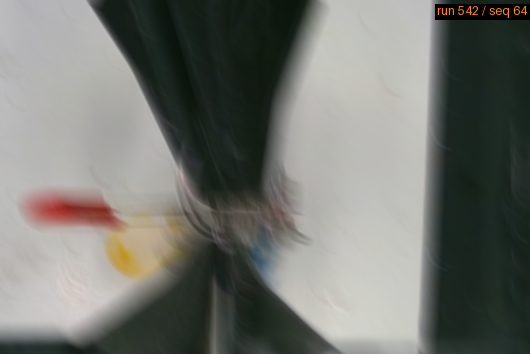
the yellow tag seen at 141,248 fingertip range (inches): 7.4
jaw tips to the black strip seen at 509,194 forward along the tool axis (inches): 6.1
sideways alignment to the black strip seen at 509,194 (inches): right: 7.6
